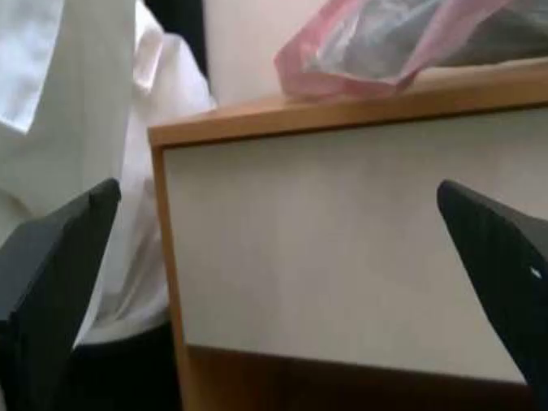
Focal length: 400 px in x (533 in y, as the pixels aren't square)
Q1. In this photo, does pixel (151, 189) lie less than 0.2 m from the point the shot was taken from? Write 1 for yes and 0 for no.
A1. 0

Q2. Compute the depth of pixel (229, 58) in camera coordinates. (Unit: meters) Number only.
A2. 0.653

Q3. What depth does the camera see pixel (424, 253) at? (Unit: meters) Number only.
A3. 0.294

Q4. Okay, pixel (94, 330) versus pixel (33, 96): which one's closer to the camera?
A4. pixel (33, 96)

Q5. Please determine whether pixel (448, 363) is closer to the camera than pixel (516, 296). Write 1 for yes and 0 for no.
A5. 0

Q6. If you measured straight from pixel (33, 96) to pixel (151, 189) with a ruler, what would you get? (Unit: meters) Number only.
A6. 0.287

